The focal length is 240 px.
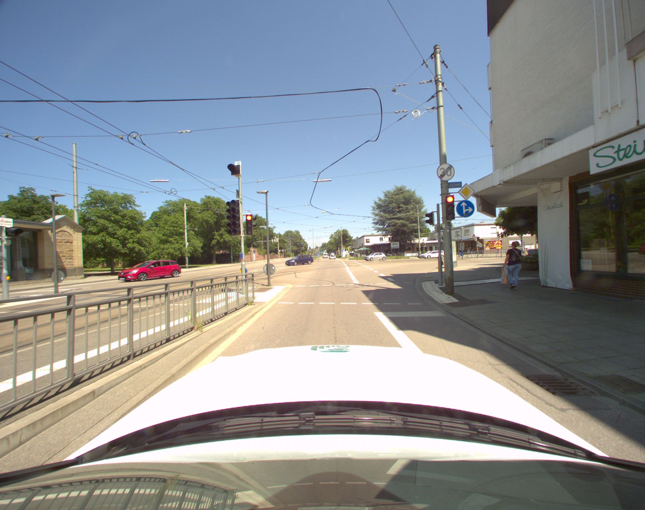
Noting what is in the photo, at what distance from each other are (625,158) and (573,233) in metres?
3.40

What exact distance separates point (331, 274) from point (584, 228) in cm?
1333

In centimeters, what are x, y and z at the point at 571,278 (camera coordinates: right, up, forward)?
(713, -71, 705)

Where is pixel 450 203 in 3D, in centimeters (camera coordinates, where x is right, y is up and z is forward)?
(411, 163, 800)

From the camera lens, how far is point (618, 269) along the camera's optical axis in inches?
239

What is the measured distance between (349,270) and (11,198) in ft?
122

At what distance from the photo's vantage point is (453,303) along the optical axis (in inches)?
275

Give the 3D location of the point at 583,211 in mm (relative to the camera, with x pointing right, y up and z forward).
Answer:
(7506, 1201, 7053)

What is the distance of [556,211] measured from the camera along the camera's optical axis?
24.2 feet

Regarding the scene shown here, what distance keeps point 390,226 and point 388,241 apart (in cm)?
920

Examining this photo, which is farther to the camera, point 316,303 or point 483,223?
point 483,223

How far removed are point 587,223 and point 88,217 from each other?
3726 centimetres

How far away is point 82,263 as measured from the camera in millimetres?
21711

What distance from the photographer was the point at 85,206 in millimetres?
26167

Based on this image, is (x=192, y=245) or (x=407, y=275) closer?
(x=407, y=275)

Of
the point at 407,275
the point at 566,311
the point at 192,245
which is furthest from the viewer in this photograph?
the point at 192,245

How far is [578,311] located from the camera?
201 inches

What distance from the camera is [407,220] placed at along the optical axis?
60072 millimetres

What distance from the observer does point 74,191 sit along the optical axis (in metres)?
22.2

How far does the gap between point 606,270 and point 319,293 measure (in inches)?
325

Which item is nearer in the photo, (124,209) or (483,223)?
(124,209)

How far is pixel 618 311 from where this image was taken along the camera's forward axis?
485cm

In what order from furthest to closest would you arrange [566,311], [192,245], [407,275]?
[192,245]
[407,275]
[566,311]
